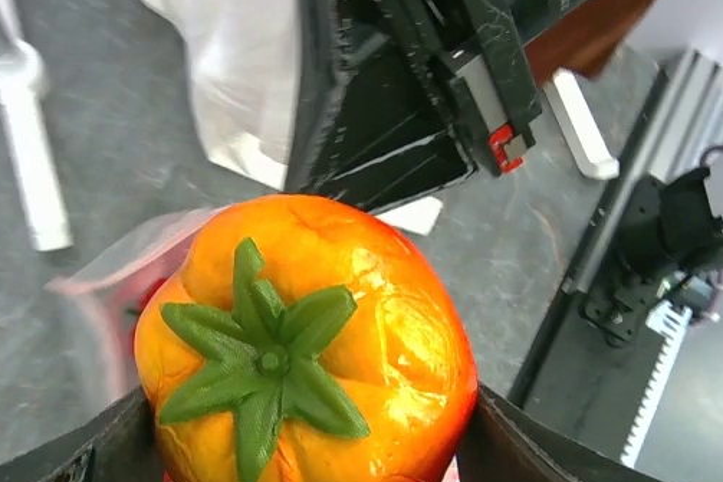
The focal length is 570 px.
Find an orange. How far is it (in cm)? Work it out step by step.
Pixel: (298, 361)
Edge pixels: (156, 416), (463, 329)
Size in pixels = sqrt((463 - 156)^2 + (416 - 329)^2) = 319 px
Real size ≈ 6.6 cm
Depth = focal length * real size / size in pixels = 570 * 6.6 / 319 = 11.8 cm
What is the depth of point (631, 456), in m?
0.56
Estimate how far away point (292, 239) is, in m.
0.12
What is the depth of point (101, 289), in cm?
20.0
